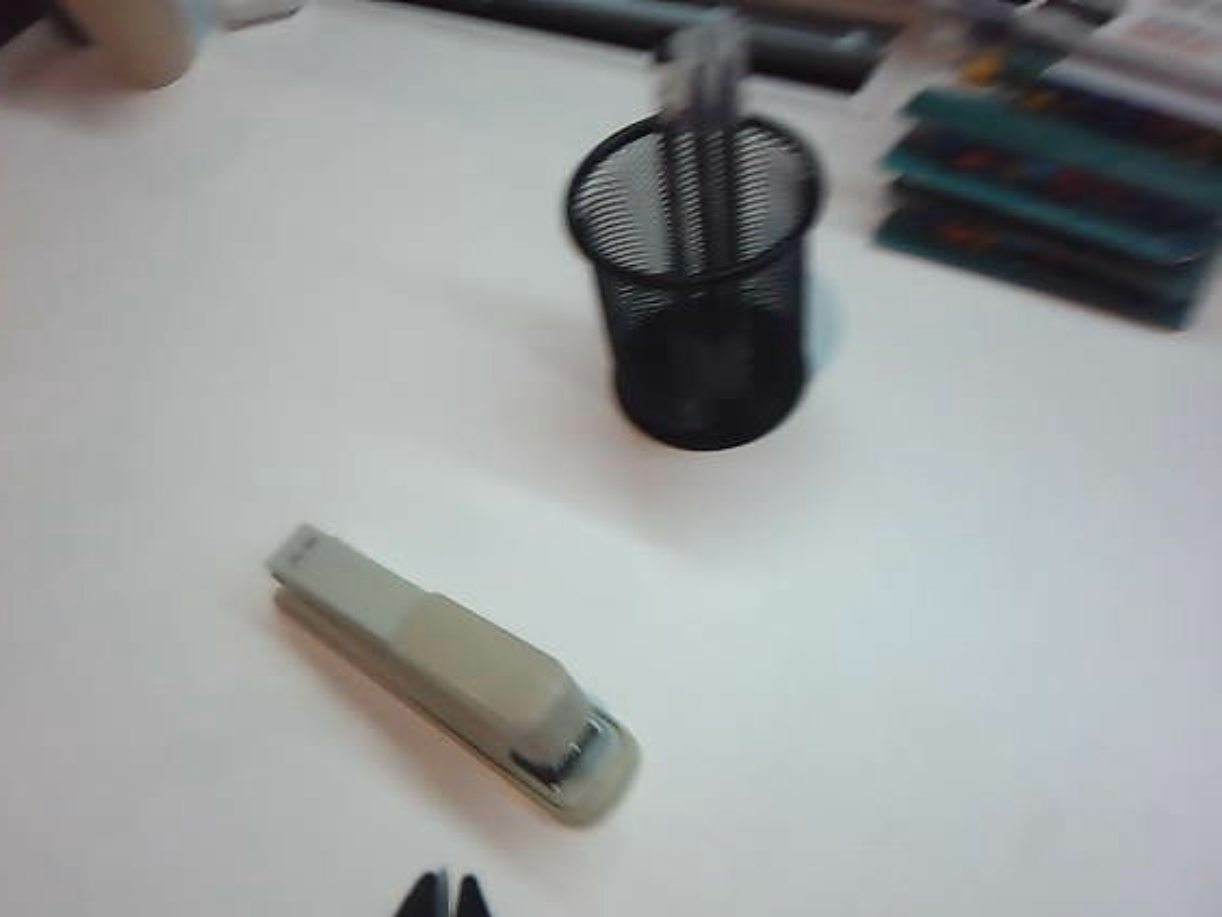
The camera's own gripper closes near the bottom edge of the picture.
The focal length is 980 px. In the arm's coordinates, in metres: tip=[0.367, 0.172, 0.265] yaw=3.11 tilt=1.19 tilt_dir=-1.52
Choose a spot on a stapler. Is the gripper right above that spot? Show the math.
Stapler: pixel (453, 675)
Going straight down, the gripper lands: below the picture
Gap right in the picture ≈ -0.057 m
Gap up in the picture ≈ 0.114 m
Picture right, in the arm's axes = (cos(yaw), sin(yaw)) = (cos(3.11), sin(3.11)) = (-1.000, 0.032)
Picture up, in the arm's axes = (-sin(yaw), cos(yaw)) = (-0.032, -1.000)
Move = gap right × picture right + gap up × picture up = -0.057 × (-1.000, 0.032) + 0.114 × (-0.032, -1.000) = (0.053, -0.116) m
Target = tip + move = (0.367, 0.172) + (0.053, -0.116) = (0.420, 0.056) m
Length of the move = √(0.053² + (-0.116)²) = 0.128 m
Lined up (within 0.02 m)? 0.128 ≥ 0.02, so no
